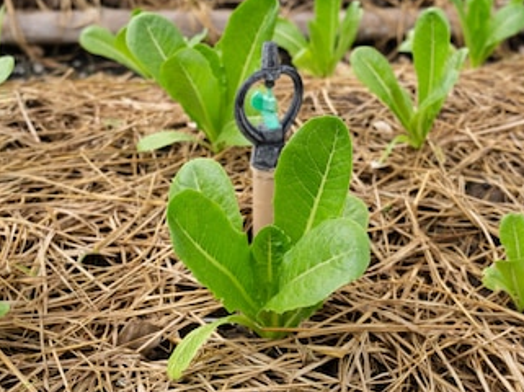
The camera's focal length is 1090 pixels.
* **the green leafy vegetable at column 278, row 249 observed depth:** 74.8 cm
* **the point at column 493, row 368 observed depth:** 77.8 cm
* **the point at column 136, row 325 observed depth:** 79.5 cm
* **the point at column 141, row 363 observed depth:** 76.6 cm
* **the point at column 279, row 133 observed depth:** 76.1 cm
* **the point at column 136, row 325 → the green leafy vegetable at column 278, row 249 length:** 12.5 cm
